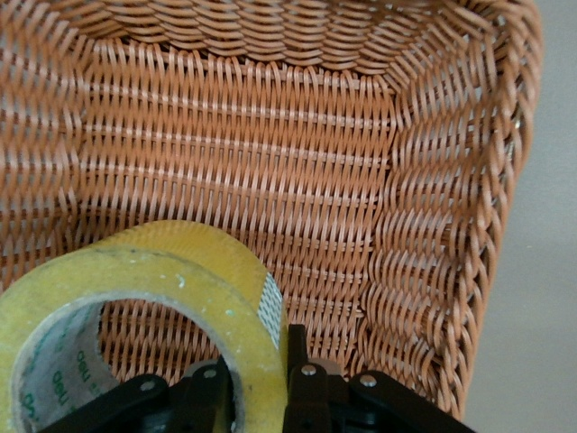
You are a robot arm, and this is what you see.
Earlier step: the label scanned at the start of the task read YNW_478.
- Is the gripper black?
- Yes, it's black.
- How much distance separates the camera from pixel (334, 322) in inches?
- Approximately 8.3 inches.
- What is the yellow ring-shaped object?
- It is a roll of tape.
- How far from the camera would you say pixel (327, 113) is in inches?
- About 7.8 inches from the camera.
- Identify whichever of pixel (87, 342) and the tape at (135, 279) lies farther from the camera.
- Pixel (87, 342) is farther.
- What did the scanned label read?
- The scanned label read YNW_478.
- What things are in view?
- A roll of yellow tape, a brown woven basket, a black gripper and a plain grey surface are in view.
